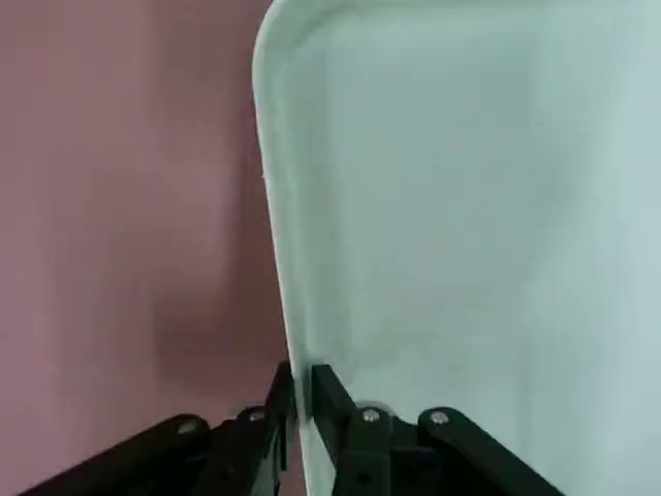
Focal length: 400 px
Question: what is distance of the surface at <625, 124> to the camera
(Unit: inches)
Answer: 5.5 in

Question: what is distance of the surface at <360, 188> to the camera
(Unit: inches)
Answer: 5.6 in

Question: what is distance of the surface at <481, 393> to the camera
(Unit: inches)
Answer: 6.2 in

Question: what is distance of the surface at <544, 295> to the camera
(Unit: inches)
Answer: 6.0 in

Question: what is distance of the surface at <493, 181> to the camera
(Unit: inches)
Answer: 5.6 in

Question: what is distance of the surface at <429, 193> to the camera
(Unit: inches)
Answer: 5.6 in

